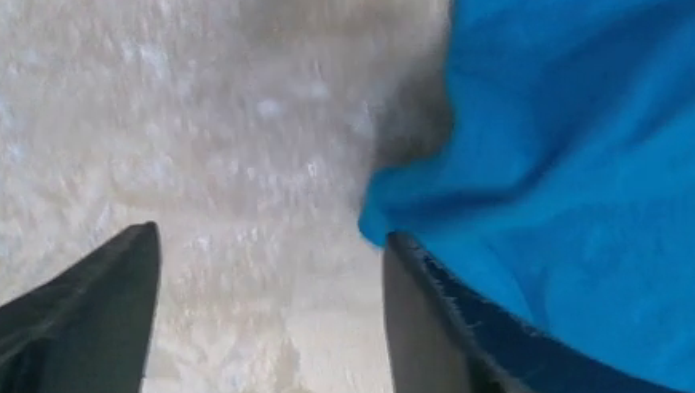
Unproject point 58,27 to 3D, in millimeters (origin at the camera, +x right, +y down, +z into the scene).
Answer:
(-70, -40, 158)

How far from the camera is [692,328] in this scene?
0.646ft

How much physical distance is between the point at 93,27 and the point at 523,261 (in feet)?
0.41

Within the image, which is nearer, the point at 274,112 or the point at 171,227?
the point at 274,112

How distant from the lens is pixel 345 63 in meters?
0.16

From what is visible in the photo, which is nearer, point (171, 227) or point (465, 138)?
point (465, 138)

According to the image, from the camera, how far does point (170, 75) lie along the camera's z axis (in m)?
0.16

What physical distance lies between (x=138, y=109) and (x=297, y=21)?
1.87 inches

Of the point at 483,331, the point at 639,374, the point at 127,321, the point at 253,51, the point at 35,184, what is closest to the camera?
the point at 483,331

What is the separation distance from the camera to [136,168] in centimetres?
17.9

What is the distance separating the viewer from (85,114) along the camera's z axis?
0.561 ft

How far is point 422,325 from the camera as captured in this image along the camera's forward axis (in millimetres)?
105

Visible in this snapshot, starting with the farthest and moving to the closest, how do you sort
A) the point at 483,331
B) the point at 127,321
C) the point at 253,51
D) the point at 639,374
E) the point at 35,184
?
the point at 639,374 > the point at 35,184 > the point at 253,51 > the point at 127,321 > the point at 483,331

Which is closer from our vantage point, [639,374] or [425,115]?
[425,115]

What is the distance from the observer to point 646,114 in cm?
15.9

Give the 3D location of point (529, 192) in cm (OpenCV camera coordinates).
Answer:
(4.3, -0.1, 16.8)

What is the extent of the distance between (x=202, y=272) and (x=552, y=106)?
10.5 cm

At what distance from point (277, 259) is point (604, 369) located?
12.2cm

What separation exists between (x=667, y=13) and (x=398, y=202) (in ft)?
0.24

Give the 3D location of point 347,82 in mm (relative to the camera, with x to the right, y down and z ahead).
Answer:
(0, -27, 163)

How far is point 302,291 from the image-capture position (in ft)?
0.65

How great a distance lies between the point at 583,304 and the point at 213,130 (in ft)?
0.36

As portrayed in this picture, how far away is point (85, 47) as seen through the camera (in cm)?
16.1
